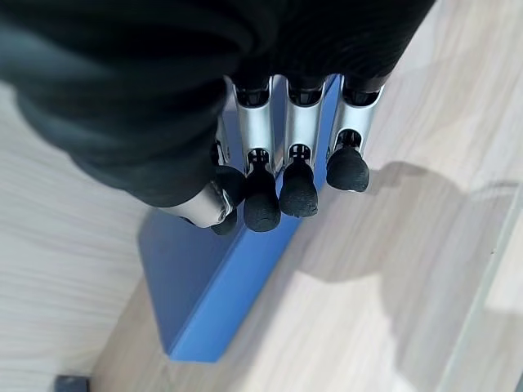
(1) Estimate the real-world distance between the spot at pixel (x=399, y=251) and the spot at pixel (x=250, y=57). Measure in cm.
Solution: 16.9 cm.
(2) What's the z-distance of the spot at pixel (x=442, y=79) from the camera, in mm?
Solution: 212 mm.
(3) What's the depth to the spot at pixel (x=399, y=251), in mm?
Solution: 180 mm.
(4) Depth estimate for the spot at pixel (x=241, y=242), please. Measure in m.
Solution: 0.203 m.
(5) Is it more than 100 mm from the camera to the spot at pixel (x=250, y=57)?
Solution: No.
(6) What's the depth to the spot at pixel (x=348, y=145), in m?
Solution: 0.121 m.
